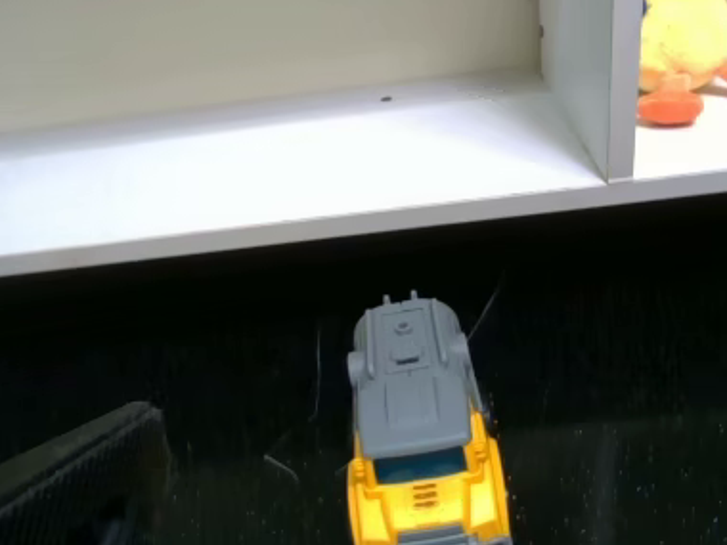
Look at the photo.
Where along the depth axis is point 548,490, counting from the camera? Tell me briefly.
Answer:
About 10.2 in from the camera.
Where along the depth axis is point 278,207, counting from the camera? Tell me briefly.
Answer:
About 12.6 in from the camera.
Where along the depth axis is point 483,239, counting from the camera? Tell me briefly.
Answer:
About 17.1 in from the camera.
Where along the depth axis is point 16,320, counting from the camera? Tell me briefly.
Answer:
About 18.1 in from the camera.
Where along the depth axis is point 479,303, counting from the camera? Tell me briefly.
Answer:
About 14.9 in from the camera.
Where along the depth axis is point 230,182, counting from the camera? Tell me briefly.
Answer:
About 14.0 in from the camera.
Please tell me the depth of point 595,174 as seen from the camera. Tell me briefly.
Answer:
Looks like 11.5 in.
